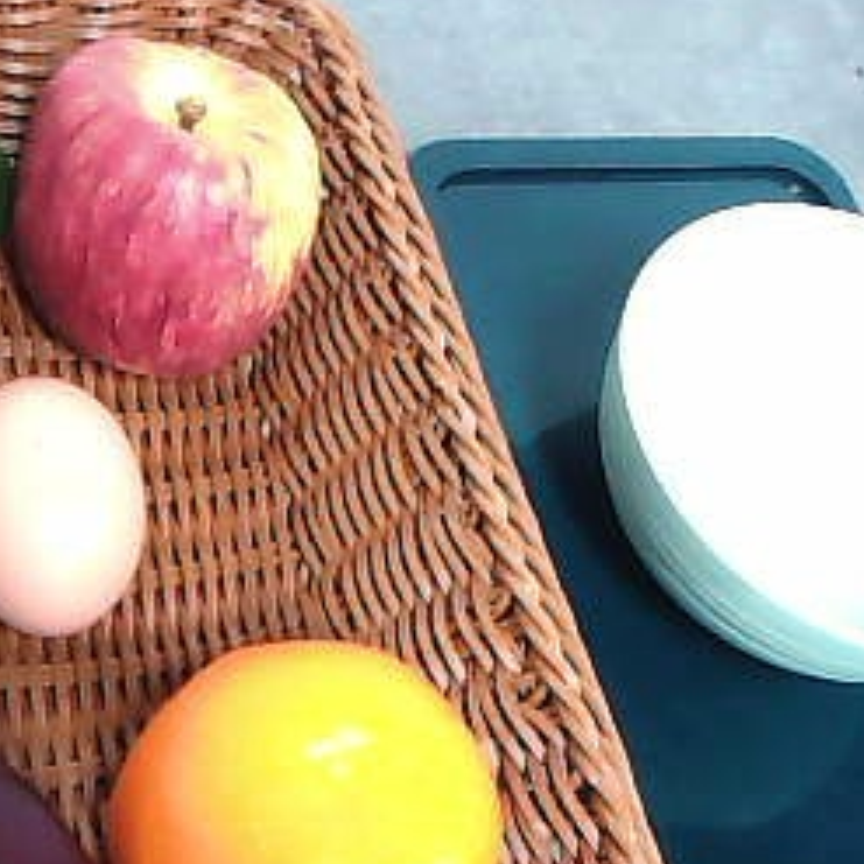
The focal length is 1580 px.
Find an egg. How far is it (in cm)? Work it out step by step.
Location: (36, 473)
Edge pixels: (43, 379), (43, 634)
Apparent span = 634 - 379 = 255 px
Physical span ≈ 5.8 cm
Depth = focal length × physical span / apparent span = 1580 × 5.8 / 255 = 35.9 cm
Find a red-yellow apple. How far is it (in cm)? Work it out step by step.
Location: (169, 169)
Edge pixels: (139, 368), (192, 50)
Apparent span = √((192 - 139)² + (368 - 50)²) = 322 px
Physical span ≈ 7.4 cm
Depth = focal length × physical span / apparent span = 1580 × 7.4 / 322 = 36.3 cm
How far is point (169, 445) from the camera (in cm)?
39.8
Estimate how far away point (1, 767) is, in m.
0.291
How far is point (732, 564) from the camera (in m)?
0.374
